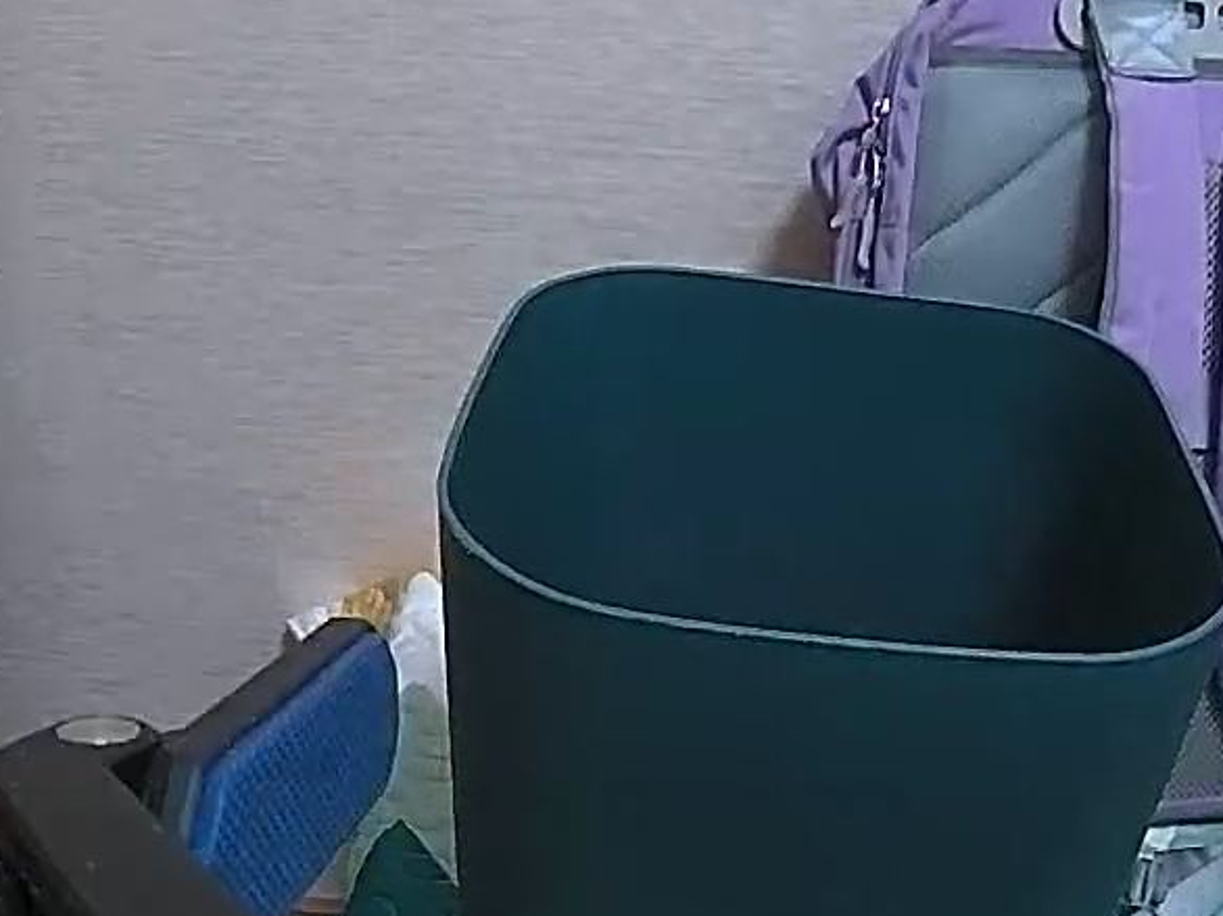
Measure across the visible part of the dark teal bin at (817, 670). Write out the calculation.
Physical size ≈ 20.0 cm
Edge pixels: (451, 670), (1205, 687)
Size in the image = √((1205 - 451)² + (687 - 670)²) = 754 px
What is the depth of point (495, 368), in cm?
48.3
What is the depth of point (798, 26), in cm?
79.7
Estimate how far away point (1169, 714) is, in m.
0.398
